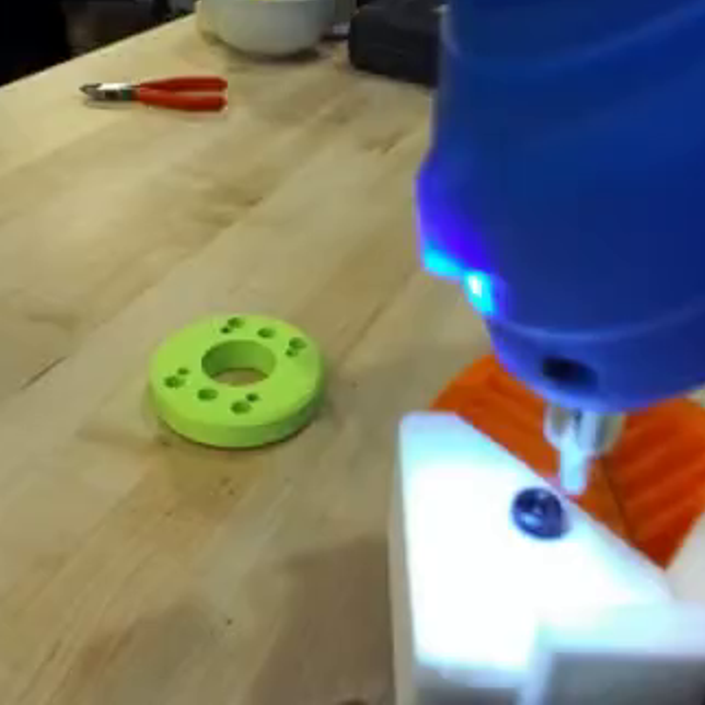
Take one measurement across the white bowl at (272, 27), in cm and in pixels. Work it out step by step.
Real span ≈ 13.7 cm
Edges: (202, 9), (333, 9)
Apparent span = 333 − 202 = 131 px
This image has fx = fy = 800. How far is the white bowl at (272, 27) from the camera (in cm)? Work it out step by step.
Depth = focal length × real span / apparent span = 800 × 13.7 / 131 = 83.7 cm
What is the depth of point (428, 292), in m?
0.513
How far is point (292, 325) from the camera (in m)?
0.474
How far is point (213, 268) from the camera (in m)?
0.518
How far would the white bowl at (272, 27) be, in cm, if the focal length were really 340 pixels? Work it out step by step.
Depth = focal length × real span / apparent span = 340 × 13.7 / 131 = 35.6 cm
